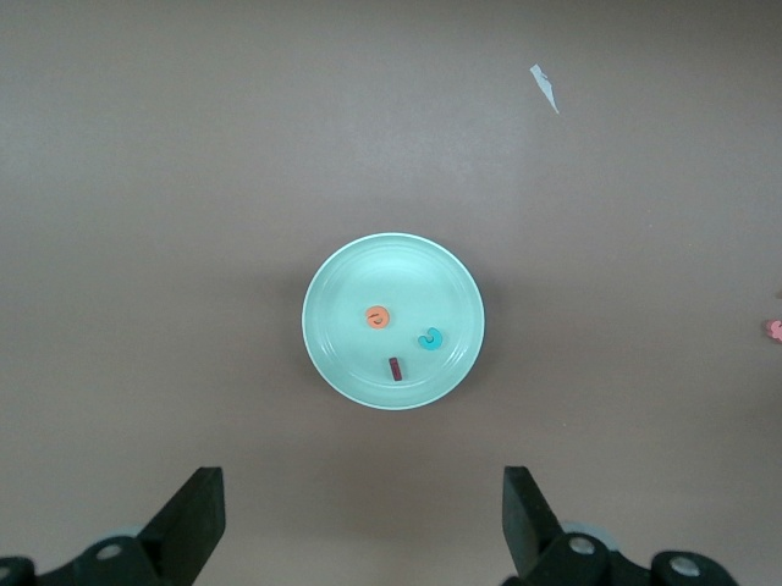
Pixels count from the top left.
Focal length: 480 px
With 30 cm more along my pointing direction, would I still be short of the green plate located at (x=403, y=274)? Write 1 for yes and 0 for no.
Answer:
1
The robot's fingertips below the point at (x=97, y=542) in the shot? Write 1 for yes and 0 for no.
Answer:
0.
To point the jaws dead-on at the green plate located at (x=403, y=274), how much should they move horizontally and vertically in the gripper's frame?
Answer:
Aligning the claw with the green plate located at (x=403, y=274) in the end effector's frame takes 2.0 cm to the right and 5.7 cm up.
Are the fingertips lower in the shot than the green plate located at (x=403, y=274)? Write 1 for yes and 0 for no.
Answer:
1.
